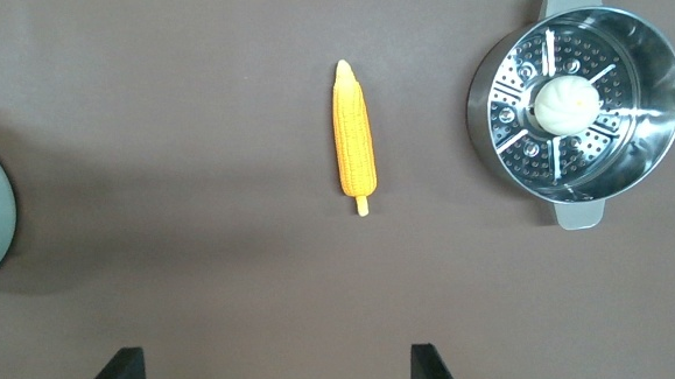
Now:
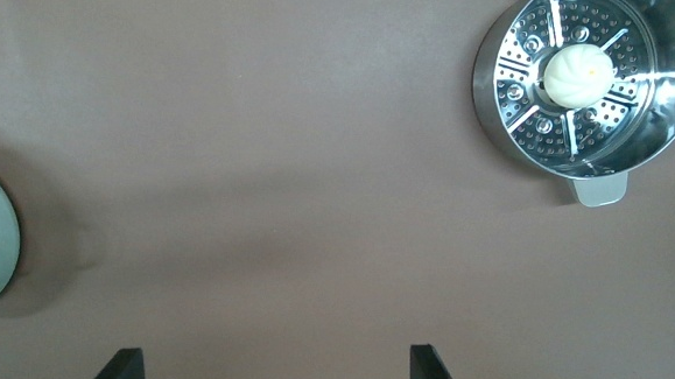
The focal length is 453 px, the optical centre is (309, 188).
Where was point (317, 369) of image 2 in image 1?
[297, 365]
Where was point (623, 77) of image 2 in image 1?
[607, 110]
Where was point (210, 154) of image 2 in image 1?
[210, 151]
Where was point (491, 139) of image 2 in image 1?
[481, 158]
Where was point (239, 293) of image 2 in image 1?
[228, 287]
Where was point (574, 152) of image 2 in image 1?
[557, 176]
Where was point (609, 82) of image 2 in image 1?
[594, 113]
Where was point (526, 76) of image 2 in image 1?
[518, 101]
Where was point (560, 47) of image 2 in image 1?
[551, 76]
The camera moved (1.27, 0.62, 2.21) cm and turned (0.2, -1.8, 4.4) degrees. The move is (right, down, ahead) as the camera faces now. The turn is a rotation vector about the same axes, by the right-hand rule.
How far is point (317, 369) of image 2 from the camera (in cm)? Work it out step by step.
In image 1: (297, 365)
Lens distortion: small
Without the rotation = (297, 365) rotated by (-0.2, 1.8, -4.4) degrees = (325, 367)
Shift in x = 325 - 317 = 8 px, too small to triangulate
Estimated depth ≈ 66.7 cm
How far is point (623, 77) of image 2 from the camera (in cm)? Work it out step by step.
In image 1: (607, 110)
Lens distortion: small
Without the rotation = (607, 110) rotated by (-0.2, 1.8, -4.4) degrees = (621, 86)
Shift in y = 86 - 77 = 9 px, too small to triangulate
Estimated depth ≈ 57.3 cm
